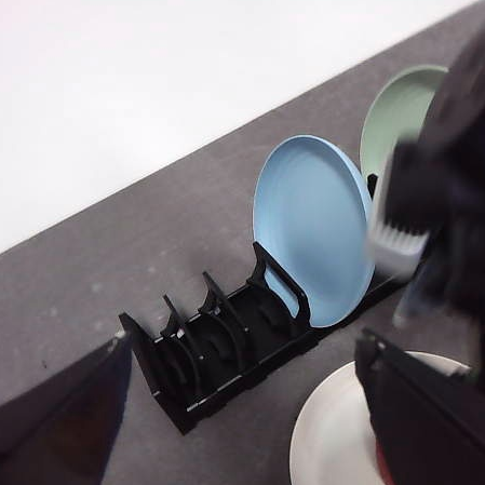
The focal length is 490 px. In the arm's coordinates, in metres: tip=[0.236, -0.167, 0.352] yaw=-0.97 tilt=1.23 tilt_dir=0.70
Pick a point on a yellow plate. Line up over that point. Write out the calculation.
Yellow plate: at (328, 454)
Where the gripper would land: below the image
Gap right in the image ≈ -0.009 m
Gap up in the image ≈ 0.135 m
Image right, in the arm's axes = (cos(yaw), sin(yaw)) = (cos(-0.97), sin(-0.97)) = (0.565, -0.825)
Image up, in the arm's axes = (-sin(yaw), cos(yaw)) = (0.825, 0.565)
Move = gap right × image right + gap up × image up = -0.009 × (0.565, -0.825) + 0.135 × (0.825, 0.565) = (0.106, 0.084) m
Goal = tip + move = (0.236, -0.167) + (0.106, 0.084) = (0.342, -0.083) m
Distance to move = √(0.106² + 0.084²) = 0.135 m
Lined up before moving (within 0.02 m)? 0.135 ≥ 0.02, so no
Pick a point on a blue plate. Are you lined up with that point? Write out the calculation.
Blue plate: at (314, 229)
Where the gripper would land: below the image
Gap right in the image ≈ 0.016 m
Gap up in the image ≈ 0.342 m
Image right, in the arm's axes = (cos(yaw), sin(yaw)) = (cos(-0.97), sin(-0.97)) = (0.565, -0.825)
Image up, in the arm's axes = (-sin(yaw), cos(yaw)) = (0.825, 0.565)
Move = gap right × image right + gap up × image up = 0.016 × (0.565, -0.825) + 0.342 × (0.825, 0.565) = (0.291, 0.180) m
Goal = tip + move = (0.236, -0.167) + (0.291, 0.180) = (0.527, 0.013) m
Distance to move = √(0.291² + 0.180²) = 0.342 m
Lined up (within 0.02 m)? 0.342 ≥ 0.02, so no
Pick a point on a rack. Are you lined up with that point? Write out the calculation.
Rack: at (216, 346)
Where the gripper would land: below the image
Gap right in the image ≈ -0.117 m
Gap up in the image ≈ 0.266 m
Image right, in the arm's axes = (cos(yaw), sin(yaw)) = (cos(-0.97), sin(-0.97)) = (0.565, -0.825)
Image up, in the arm's axes = (-sin(yaw), cos(yaw)) = (0.825, 0.565)
Move = gap right × image right + gap up × image up = -0.117 × (0.565, -0.825) + 0.266 × (0.825, 0.565) = (0.153, 0.247) m
Goal = tip + move = (0.236, -0.167) + (0.153, 0.247) = (0.389, 0.080) m
Distance to move = √(0.153² + 0.247²) = 0.291 m
Lined up (within 0.02 m)? 0.291 ≥ 0.02, so no
